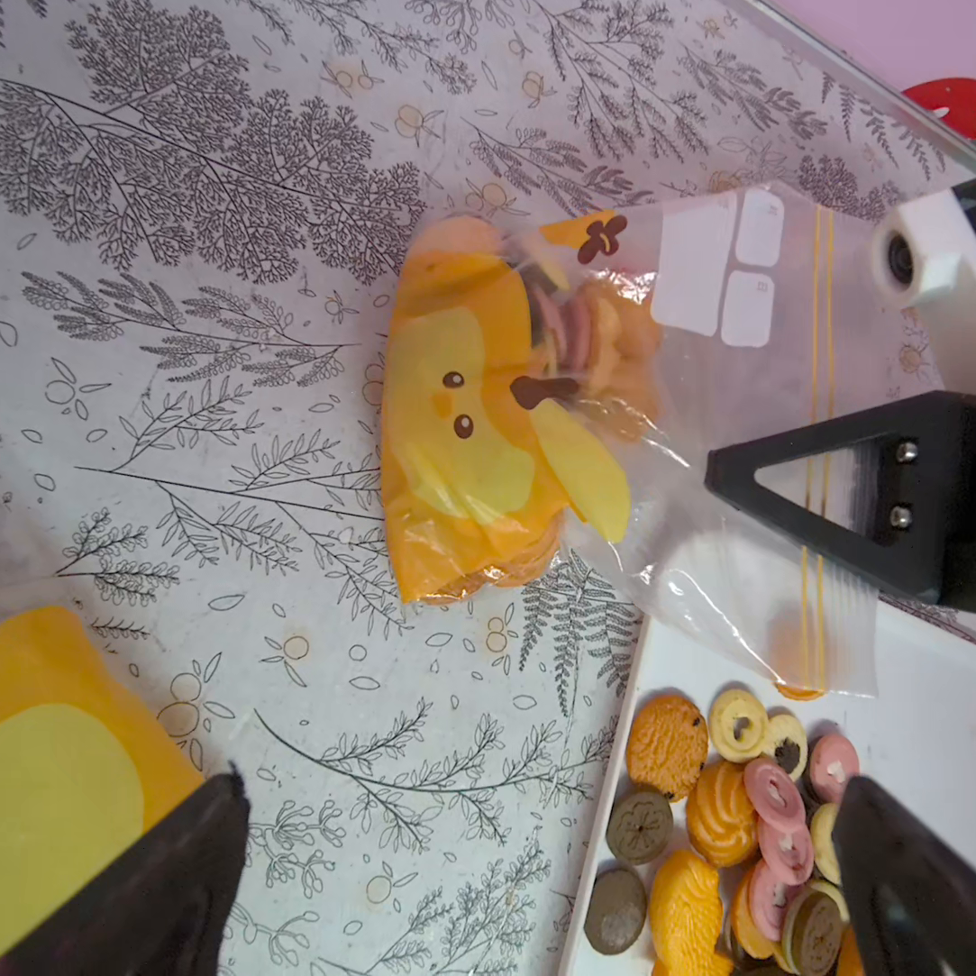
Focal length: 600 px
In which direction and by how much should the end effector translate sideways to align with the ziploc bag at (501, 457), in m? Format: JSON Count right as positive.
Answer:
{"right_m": -0.016}
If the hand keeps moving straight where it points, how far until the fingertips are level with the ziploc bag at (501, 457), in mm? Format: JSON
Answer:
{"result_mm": 127}
